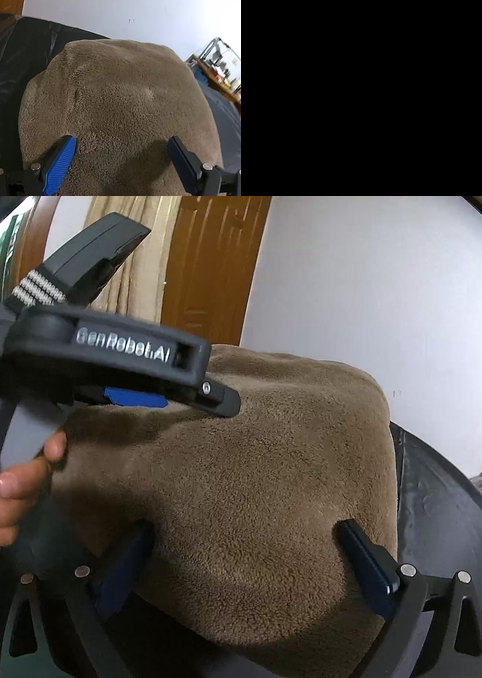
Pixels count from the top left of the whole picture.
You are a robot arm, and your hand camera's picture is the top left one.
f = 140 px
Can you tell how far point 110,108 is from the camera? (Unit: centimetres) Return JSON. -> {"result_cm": 12.7}
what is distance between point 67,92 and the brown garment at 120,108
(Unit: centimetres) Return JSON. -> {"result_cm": 5.5}
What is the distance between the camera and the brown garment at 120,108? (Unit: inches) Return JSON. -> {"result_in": 5.0}
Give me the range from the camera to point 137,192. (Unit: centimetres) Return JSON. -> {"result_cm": 9.1}
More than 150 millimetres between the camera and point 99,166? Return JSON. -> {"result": false}
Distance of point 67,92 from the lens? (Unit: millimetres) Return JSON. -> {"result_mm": 130}
